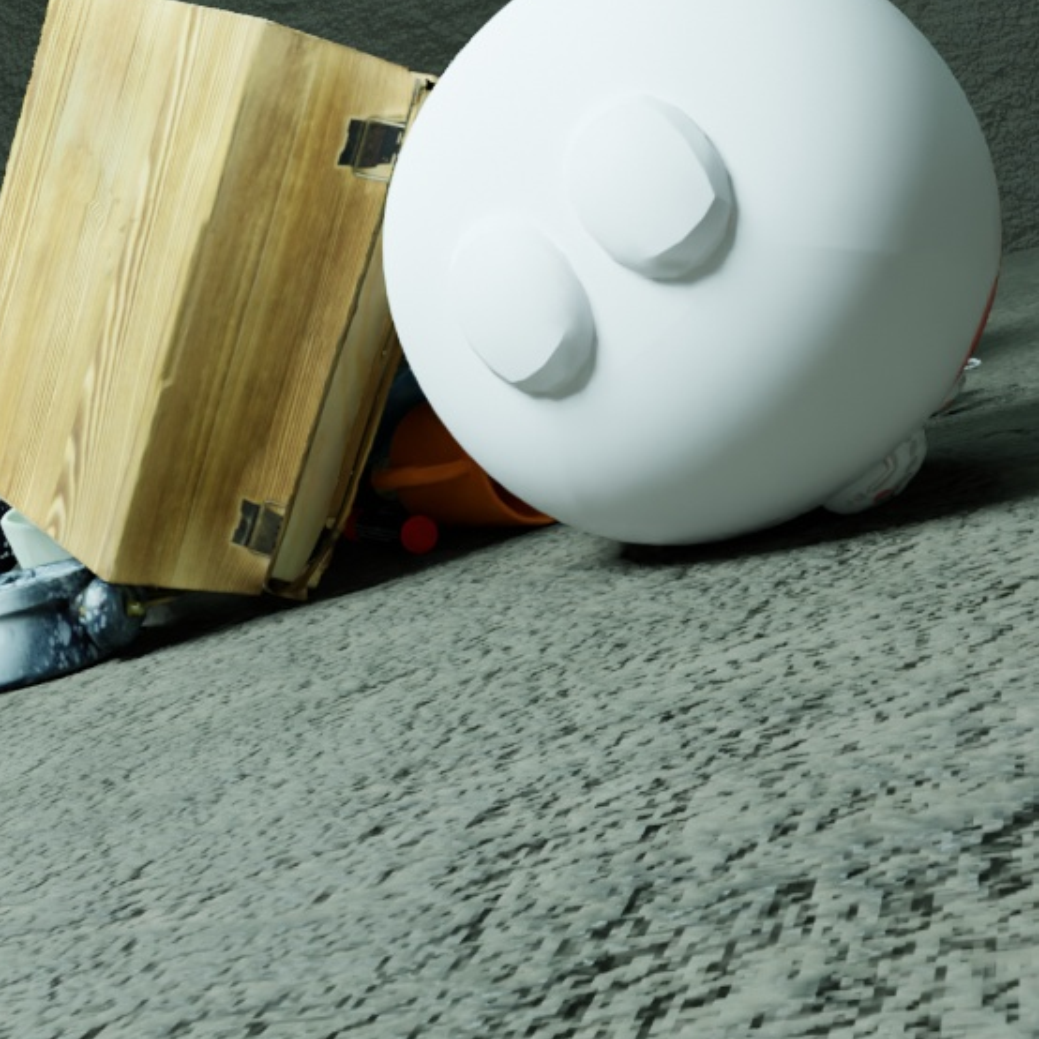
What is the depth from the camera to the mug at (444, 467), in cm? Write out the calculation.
Edge pixels: (414, 406), (546, 525)
Actual size across the line of sight ≈ 10.0 cm
Size in pixels = √((546 − 414)² + (525 − 406)²) = 178 px
Focal length ≈ 1720 px
Distance = focal length × actual size ÷ size in pixels = 1720 × 10.0 ÷ 178 = 96.6 cm
